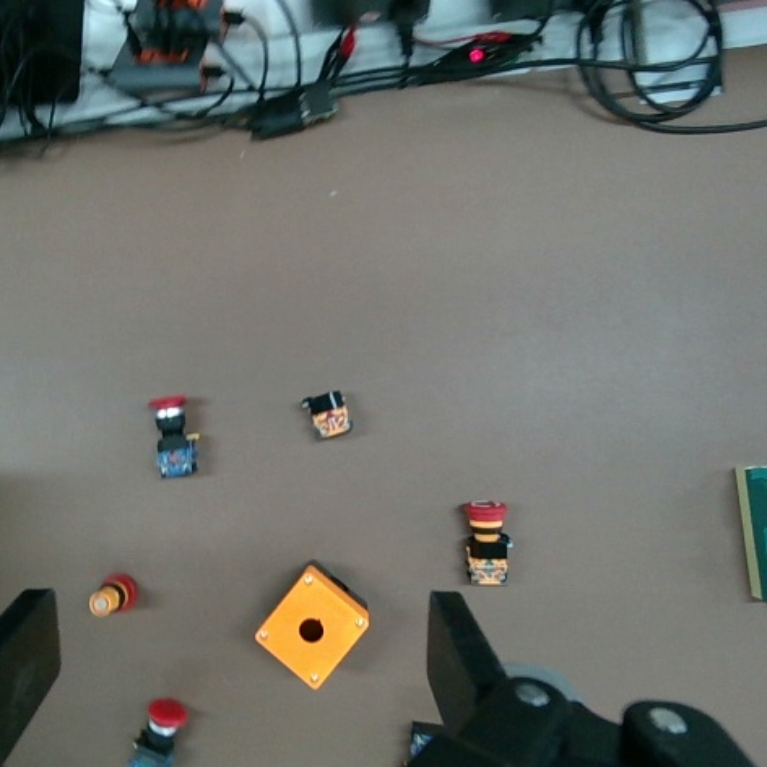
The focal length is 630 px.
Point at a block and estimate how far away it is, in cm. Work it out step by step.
Location: (320, 618)
Endpoints: (284, 663), (345, 587)
Size in the image = sqrt((345 - 284)**2 + (663 - 587)**2) = 97 px
Physical size ~ 8.5 cm
Distance = focal length * physical size / size in the image = 630 * 8.5 / 97 = 55.2 cm
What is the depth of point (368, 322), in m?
0.63
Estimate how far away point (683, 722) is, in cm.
9.5
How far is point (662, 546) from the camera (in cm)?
58.6
